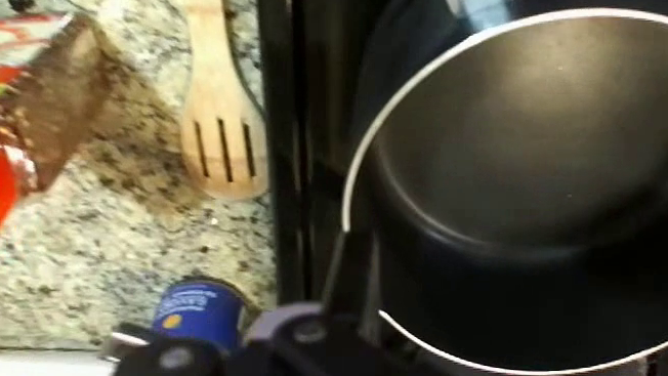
distance the spoon at [202, 10] and the point at [653, 40]
Answer in mm. Return JSON. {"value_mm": 248}
From this vantage point, how far off is the point at [156, 245] (mm)? Return JSON. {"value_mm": 556}
how far away is the spoon at [202, 10] from the camera in this shot
Answer in mm. Return JSON. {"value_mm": 439}
Checking: how far is the point at [231, 1] from the point at [156, 245] (mm)? Return JSON. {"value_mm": 198}
How far does the point at [636, 180] lie from the point of view of this shot (mm)? Return JSON. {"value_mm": 419}
How far does the camera sit from the point at [244, 60] (mm)? Return JSON. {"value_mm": 461}
